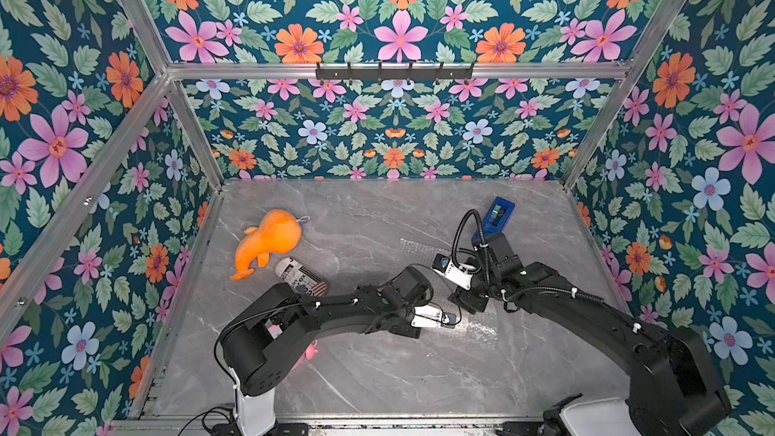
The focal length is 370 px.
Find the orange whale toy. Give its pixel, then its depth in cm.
(279, 232), 100.5 cm
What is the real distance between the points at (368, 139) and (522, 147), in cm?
49.0
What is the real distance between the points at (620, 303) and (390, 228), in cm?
66.3
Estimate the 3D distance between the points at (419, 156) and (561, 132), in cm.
43.5
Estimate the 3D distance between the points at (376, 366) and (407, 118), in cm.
68.2
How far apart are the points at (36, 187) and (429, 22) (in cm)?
84.4
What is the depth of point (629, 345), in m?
0.46
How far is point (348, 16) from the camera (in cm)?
85.6
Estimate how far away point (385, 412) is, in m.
0.81
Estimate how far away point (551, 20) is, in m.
0.86
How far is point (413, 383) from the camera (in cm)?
83.4
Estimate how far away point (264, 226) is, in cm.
101.3
